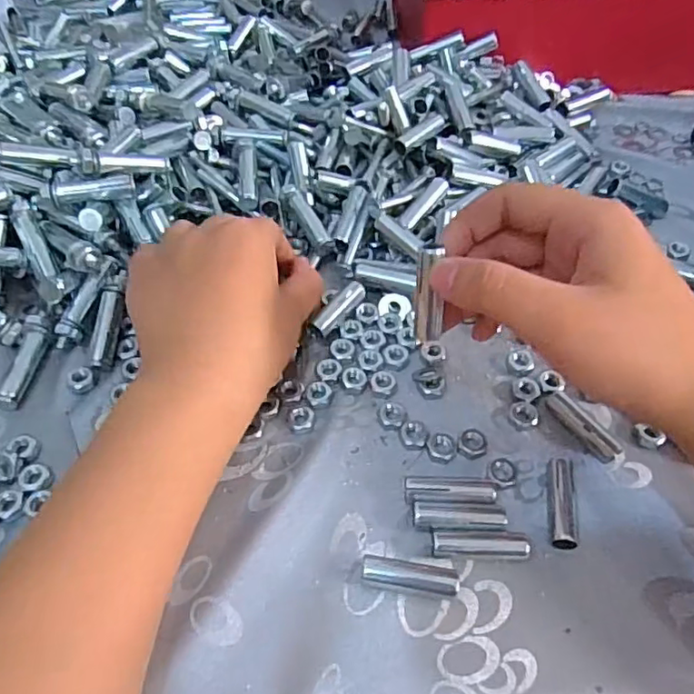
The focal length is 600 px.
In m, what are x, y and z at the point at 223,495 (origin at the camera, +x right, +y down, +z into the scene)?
(-0.055, 0.066, 0.268)

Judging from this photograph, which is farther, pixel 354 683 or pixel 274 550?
pixel 274 550

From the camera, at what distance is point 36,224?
1.093 ft

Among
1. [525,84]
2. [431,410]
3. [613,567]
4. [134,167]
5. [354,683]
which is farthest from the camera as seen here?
[525,84]

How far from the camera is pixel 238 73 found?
1.417 ft

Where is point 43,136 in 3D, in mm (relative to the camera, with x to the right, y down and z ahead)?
(-179, -124, 353)

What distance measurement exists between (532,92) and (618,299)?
0.274 m

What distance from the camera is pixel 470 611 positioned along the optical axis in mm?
240

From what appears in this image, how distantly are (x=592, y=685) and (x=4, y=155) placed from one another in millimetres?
384

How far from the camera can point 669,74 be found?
471 millimetres

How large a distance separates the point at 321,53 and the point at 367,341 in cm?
27.3

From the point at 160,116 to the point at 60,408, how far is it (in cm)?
21.0

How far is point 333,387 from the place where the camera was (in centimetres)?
30.2

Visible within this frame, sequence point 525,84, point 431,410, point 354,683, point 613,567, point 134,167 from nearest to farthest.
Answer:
point 354,683
point 613,567
point 431,410
point 134,167
point 525,84

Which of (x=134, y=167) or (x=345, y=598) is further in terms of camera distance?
(x=134, y=167)

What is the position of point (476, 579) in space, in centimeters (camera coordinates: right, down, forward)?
(5.3, 9.6, 24.7)

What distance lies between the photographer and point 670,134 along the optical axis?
441mm

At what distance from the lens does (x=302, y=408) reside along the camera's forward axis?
0.968ft

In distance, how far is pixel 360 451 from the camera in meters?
0.283

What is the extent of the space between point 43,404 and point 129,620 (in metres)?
0.137

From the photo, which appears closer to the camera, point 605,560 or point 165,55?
point 605,560

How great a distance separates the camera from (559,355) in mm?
206

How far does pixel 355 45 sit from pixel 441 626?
45.6 cm
